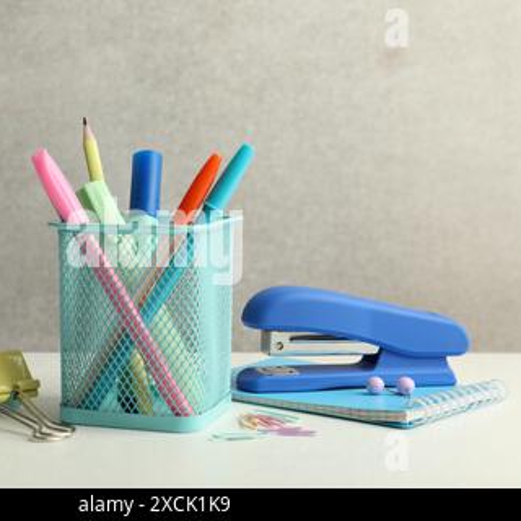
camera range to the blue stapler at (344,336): 82.4cm
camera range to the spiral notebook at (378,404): 78.7cm
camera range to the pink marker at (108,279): 74.4cm
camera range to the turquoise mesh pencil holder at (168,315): 74.9cm
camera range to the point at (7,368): 80.1cm
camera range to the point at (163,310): 74.8cm
